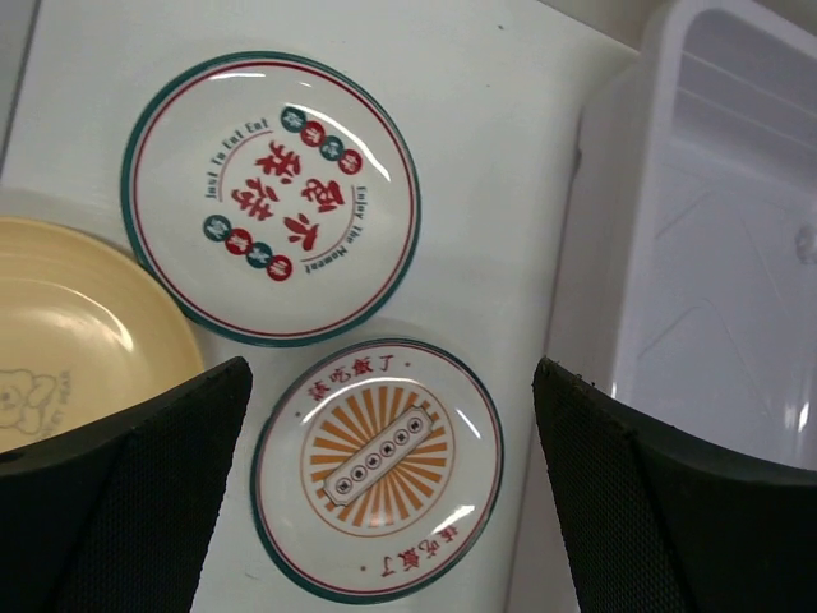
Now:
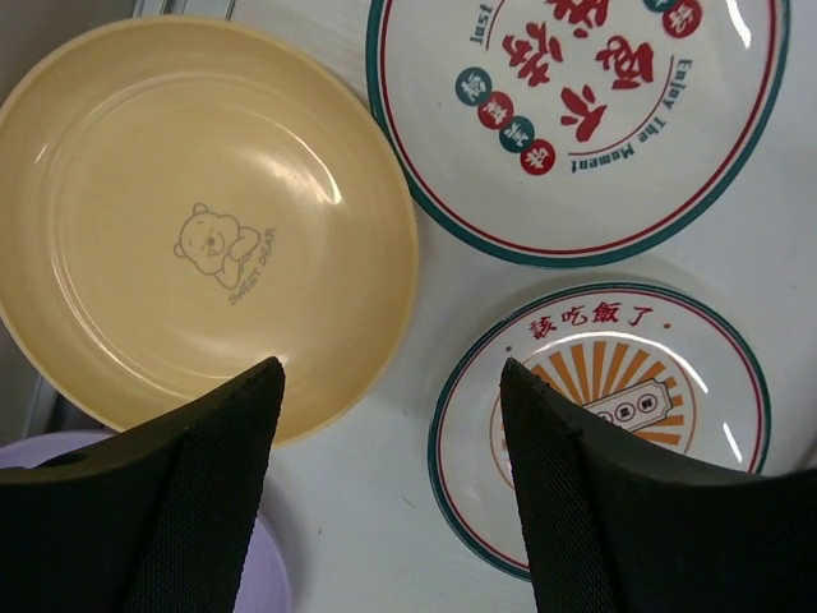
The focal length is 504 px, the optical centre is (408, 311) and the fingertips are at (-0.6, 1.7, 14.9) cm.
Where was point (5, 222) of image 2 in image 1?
out of view
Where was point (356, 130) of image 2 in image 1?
[126, 276]
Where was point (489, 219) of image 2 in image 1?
[254, 320]
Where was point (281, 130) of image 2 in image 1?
[59, 288]
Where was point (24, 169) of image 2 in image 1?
out of view
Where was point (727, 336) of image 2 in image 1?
[449, 361]
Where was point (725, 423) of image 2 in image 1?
[472, 424]
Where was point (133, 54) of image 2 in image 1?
out of view
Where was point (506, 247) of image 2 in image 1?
[273, 337]
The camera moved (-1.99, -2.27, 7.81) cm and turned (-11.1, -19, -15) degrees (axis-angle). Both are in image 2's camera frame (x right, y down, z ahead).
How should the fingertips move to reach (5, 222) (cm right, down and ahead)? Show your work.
In image 1: out of view, so can't triangulate
Estimated depth ≈ 22.7 cm
Right of the camera ≈ -18.4 cm
Down from the camera ≈ -4.0 cm
From the fingertips = (right, down, depth) − fingertips = (-18.4, -4.0, 22.7) − (-0.6, 1.7, 14.9) = (-17.8, -5.7, 7.8) cm
If I closed now, would that point be between the fingertips? no
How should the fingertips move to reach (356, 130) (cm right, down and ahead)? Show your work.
In image 1: (126, 276)
Lens distortion: small, but the point shifts too little to triangulate reliably
Estimated depth ≈ 22.0 cm
Right of the camera = (x − centre x) × depth / focal length = (356 − 408) × 22.0 / 504 = -2.3 cm
Down from the camera = (y − centre y) × depth / focal length = (130 − 311) × 22.0 / 504 = -7.9 cm
From the fingertips = (right, down, depth) − fingertips = (-2.3, -7.9, 22.0) − (-0.6, 1.7, 14.9) = (-1.7, -9.6, 7.1) cm
If I closed now, would that point be between the fingertips? no
